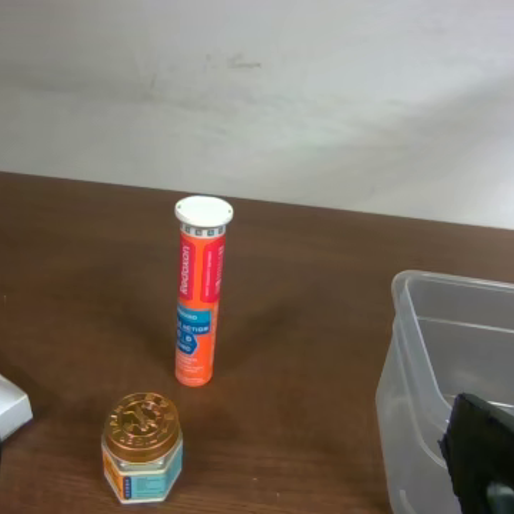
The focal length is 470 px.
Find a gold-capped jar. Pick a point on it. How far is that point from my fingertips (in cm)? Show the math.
Where the fingertips would meet: pixel (222, 422), depth: about 9.5 cm
Gold-capped jar: pixel (142, 434), depth: about 23.6 cm
Ahead = object depth - fingertip depth = 23.6 - 9.5 = 14.1 cm
Right of the fingertips: about -4.3 cm
Down from the fingertips: about 5.6 cm
Straight-line distance = sqrt(ahead^2 + right^2 + down^2) = sqrt(14.1^2 + (-4.3)^2 + 5.6^2) = 15.8 cm
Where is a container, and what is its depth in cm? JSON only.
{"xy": [202, 212], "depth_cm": 27.7}
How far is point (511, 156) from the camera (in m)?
0.574
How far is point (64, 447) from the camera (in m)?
0.282
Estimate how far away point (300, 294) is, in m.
0.446
